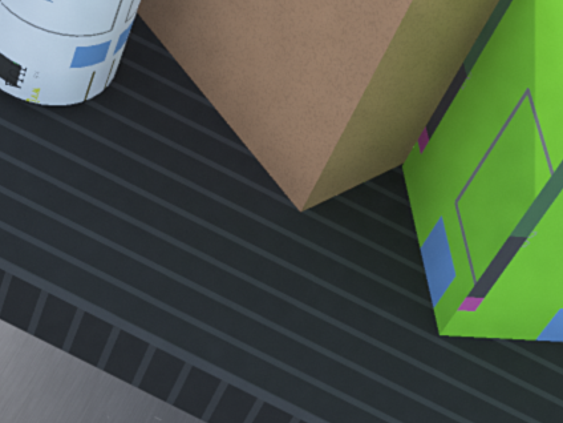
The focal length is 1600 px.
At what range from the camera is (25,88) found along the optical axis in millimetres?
543

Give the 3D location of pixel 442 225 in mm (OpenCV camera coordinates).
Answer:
(56, 5, 551)

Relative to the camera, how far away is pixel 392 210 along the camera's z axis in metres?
0.576

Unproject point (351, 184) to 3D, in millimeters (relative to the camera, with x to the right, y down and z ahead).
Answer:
(25, -10, 573)

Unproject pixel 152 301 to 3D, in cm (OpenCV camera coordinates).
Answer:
(-4.2, 2.9, 52.0)

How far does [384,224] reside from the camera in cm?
57.1

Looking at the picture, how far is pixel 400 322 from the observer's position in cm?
54.7

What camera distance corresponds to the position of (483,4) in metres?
0.520

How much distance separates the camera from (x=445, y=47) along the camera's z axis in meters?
0.527

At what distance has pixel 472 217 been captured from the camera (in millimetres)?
530

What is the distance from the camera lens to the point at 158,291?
523 mm

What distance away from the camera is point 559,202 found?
0.492m
